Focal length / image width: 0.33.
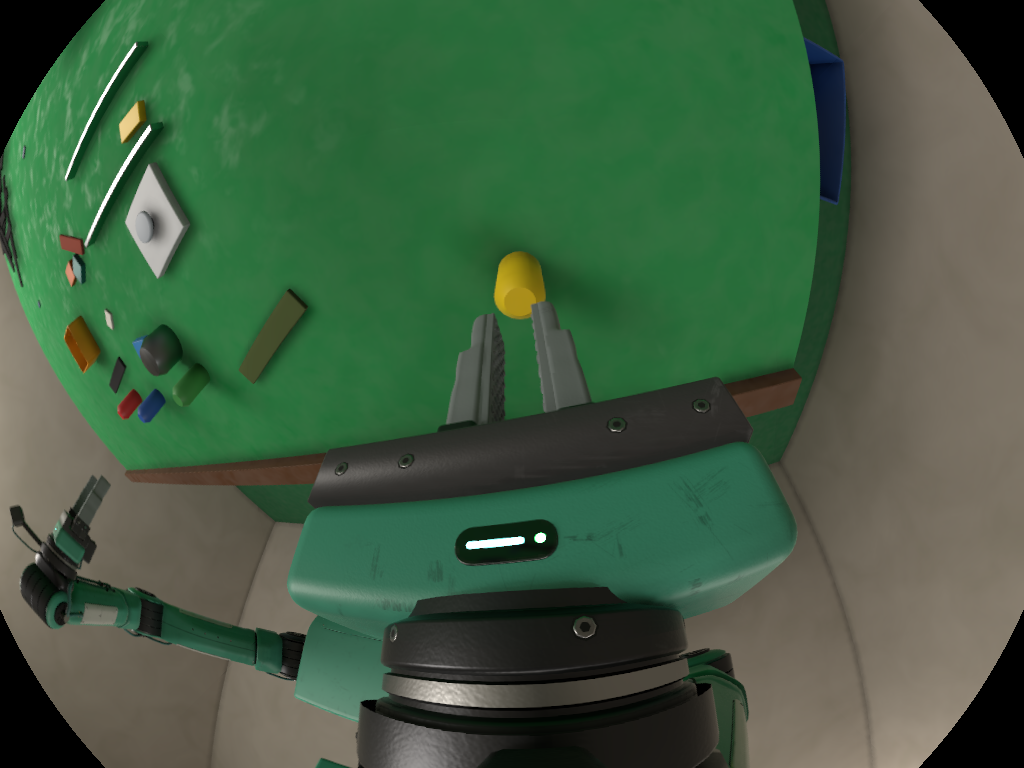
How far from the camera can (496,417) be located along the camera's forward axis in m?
0.111

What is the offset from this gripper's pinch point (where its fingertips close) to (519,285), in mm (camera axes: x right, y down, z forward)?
(3, -44, 78)

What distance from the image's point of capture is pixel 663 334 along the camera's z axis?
0.337 meters

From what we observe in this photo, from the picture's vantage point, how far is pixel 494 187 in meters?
0.251

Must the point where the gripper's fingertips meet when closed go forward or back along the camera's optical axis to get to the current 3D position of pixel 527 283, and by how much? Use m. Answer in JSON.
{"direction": "forward", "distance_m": 0.079}

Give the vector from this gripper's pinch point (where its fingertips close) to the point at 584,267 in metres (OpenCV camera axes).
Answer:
(0.065, -0.080, 0.133)

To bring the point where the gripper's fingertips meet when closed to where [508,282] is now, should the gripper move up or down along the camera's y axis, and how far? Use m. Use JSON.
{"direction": "up", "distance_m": 0.047}

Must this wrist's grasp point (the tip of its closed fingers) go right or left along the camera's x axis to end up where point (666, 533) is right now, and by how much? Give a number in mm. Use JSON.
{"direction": "right", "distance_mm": 24}

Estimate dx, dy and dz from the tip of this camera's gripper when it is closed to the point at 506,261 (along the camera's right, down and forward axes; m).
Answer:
(-0.007, -0.076, 0.113)

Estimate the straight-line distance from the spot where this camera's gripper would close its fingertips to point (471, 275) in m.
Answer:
0.164

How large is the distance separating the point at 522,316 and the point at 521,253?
0.068 meters

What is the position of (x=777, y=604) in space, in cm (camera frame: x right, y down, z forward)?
(140.8, 116.9, 111.5)

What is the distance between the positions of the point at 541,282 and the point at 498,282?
1.29 inches

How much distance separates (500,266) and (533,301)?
0.060 m

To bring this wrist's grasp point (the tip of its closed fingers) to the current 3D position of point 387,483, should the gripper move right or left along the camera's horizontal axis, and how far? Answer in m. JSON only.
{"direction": "left", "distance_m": 0.032}

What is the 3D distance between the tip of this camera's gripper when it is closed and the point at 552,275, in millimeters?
161

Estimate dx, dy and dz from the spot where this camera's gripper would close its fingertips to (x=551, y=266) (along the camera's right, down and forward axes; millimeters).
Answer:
(34, -80, 134)

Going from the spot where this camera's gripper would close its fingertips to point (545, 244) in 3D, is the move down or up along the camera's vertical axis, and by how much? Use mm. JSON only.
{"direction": "up", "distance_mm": 96}

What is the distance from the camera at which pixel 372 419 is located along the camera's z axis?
1.397ft

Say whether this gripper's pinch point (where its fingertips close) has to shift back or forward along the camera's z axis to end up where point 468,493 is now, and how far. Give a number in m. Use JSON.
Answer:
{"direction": "back", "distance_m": 0.094}
